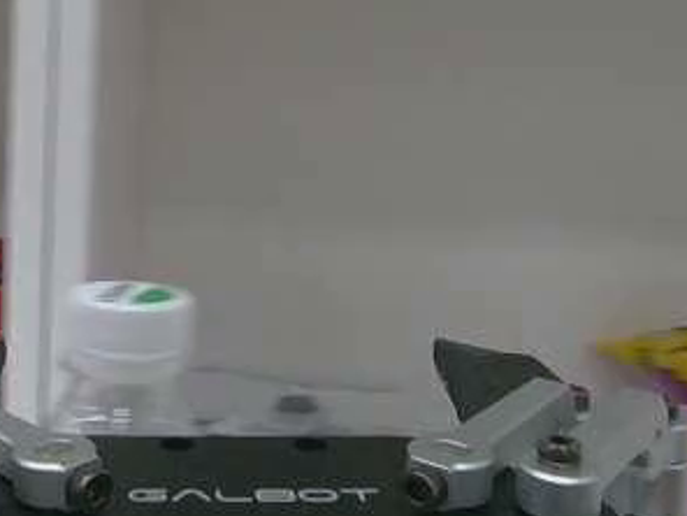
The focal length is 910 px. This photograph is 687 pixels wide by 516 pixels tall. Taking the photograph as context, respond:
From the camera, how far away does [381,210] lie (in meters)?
0.676

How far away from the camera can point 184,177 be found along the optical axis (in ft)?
2.154

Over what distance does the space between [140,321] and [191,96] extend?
450 mm

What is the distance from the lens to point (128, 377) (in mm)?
221

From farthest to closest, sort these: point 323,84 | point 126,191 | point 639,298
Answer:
point 639,298, point 323,84, point 126,191

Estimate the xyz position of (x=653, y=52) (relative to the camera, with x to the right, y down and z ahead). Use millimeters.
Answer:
(216, -147, 675)

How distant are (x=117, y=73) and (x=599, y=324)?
40.6cm

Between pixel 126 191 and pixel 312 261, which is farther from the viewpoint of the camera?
pixel 312 261

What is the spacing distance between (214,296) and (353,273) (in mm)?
103

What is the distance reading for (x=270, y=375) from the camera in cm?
68.8

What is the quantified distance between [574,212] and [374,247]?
14.4 cm

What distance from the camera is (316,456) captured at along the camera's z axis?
142 millimetres

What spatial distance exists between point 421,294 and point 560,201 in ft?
0.391

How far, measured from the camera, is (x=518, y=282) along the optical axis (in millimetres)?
696

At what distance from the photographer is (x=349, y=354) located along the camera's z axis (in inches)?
27.24

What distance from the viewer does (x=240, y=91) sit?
0.649 meters

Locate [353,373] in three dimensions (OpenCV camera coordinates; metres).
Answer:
(0.005, 0.083, 0.695)

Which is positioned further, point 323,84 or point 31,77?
point 323,84

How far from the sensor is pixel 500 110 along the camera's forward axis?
26.43 inches

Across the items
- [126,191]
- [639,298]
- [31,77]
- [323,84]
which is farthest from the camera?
[639,298]

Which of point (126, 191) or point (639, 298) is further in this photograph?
point (639, 298)

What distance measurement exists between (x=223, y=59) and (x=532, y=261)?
0.266 metres

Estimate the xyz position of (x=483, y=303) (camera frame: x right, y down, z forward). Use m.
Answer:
(0.099, 0.031, 0.696)
